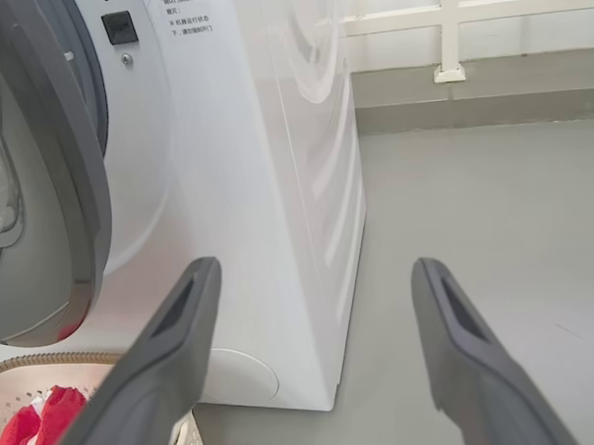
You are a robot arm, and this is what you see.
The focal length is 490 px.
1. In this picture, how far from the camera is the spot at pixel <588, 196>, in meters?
0.864m
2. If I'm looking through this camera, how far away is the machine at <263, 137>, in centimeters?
36.9cm
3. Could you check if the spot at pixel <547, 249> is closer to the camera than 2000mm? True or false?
True
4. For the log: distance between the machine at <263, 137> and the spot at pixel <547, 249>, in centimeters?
59.6cm
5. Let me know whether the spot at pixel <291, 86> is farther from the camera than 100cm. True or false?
False
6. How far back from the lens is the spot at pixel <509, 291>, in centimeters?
71.5cm
